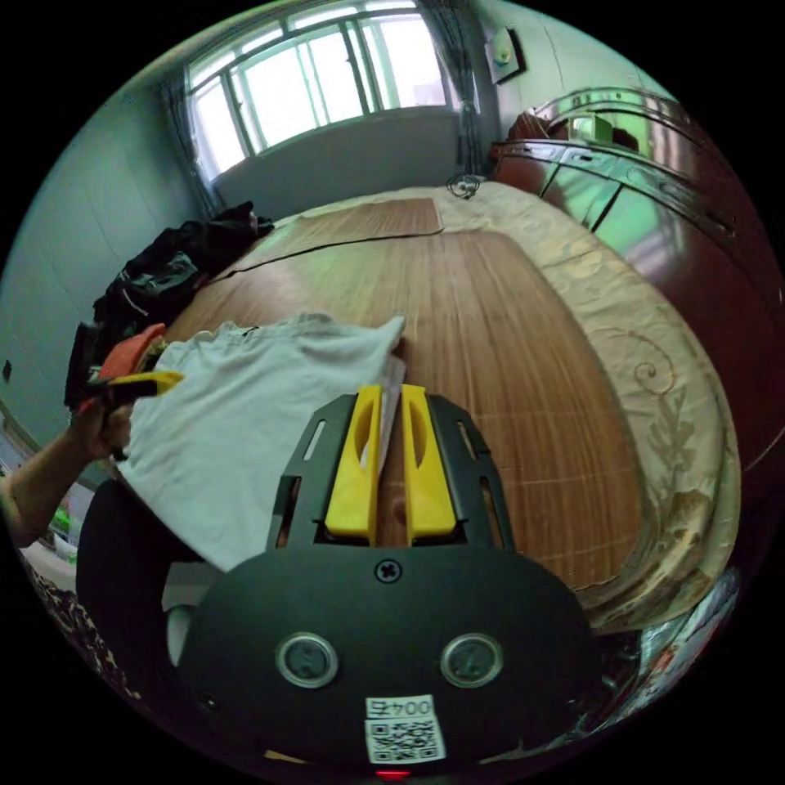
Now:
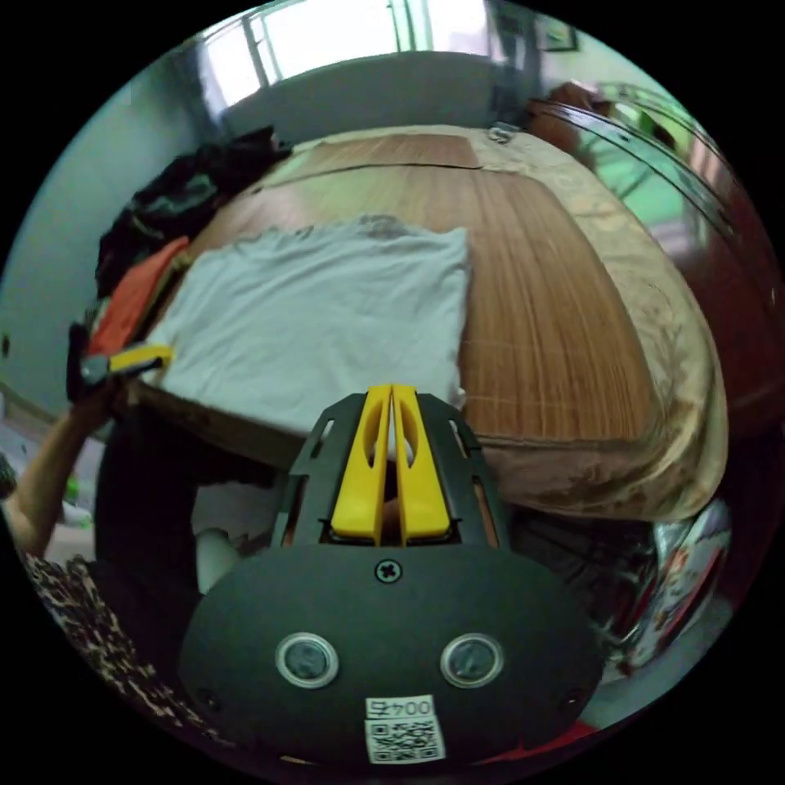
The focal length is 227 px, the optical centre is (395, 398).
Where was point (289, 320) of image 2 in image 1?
[220, 443]
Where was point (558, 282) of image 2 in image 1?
[517, 369]
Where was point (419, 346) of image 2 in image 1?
hidden
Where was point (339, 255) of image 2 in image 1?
[272, 365]
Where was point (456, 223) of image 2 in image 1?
[398, 310]
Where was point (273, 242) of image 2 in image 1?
[224, 343]
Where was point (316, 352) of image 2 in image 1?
[235, 487]
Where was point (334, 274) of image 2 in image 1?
[262, 390]
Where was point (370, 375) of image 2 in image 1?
hidden
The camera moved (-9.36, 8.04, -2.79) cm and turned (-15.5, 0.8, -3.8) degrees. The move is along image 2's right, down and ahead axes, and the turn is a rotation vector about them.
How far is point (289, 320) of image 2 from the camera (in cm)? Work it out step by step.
In image 1: (220, 443)
Lens distortion: too large to triangulate
Depth ~ 27.1 cm
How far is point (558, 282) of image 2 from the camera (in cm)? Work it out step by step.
In image 1: (517, 369)
Lens distortion: too large to triangulate
Depth ~ 25.8 cm
